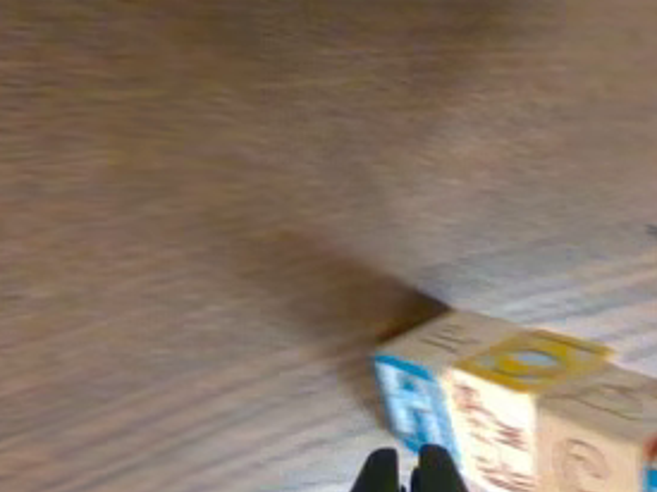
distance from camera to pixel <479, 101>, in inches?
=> Approx. 8.9 in.
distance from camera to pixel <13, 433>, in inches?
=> Approx. 6.9 in.
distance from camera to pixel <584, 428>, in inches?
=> Approx. 5.9 in.
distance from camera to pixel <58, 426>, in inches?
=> Approx. 7.1 in.
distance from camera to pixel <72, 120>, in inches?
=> Approx. 6.9 in.
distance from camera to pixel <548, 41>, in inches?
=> Approx. 9.3 in.
